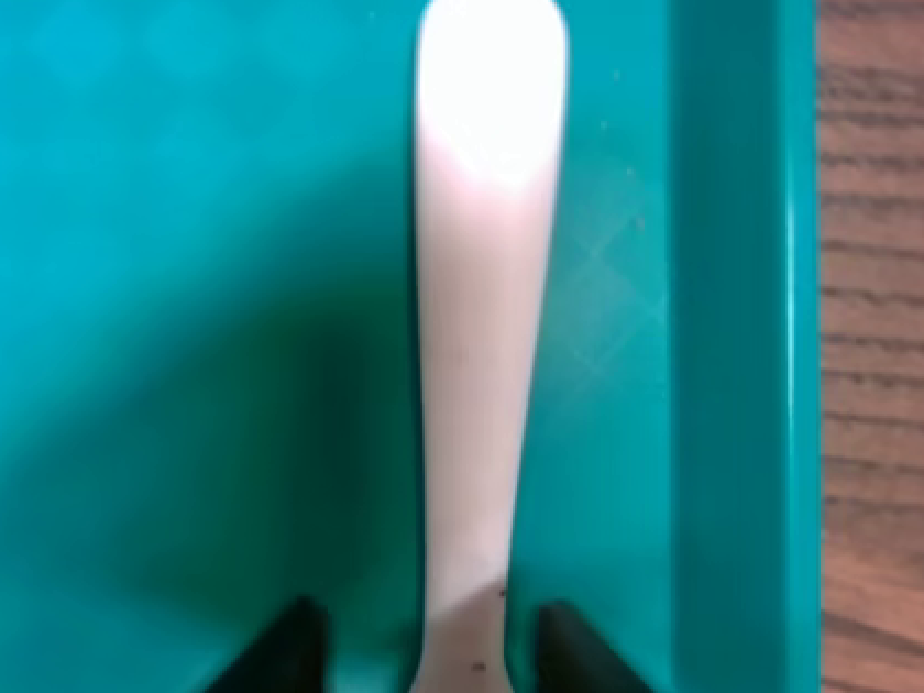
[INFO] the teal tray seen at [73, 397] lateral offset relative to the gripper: 0.057 metres left.
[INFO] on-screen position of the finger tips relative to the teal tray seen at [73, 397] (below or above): Below.
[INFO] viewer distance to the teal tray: 0.115 metres.
